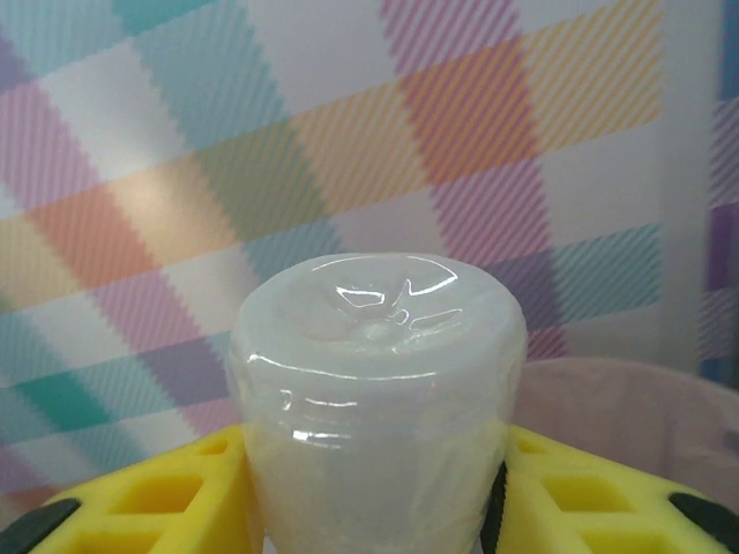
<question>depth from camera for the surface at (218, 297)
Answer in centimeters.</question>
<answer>44.2 cm.</answer>
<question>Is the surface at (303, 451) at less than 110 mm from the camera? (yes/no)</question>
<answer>yes</answer>
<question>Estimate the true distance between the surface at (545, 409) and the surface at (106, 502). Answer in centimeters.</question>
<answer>It's about 34.5 cm.</answer>
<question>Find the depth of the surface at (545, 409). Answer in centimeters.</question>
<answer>Estimated at 35.1 cm.</answer>
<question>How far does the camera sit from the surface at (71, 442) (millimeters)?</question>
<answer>The surface at (71, 442) sits about 577 mm away.</answer>
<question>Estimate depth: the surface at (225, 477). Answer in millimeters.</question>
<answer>70 mm or so.</answer>
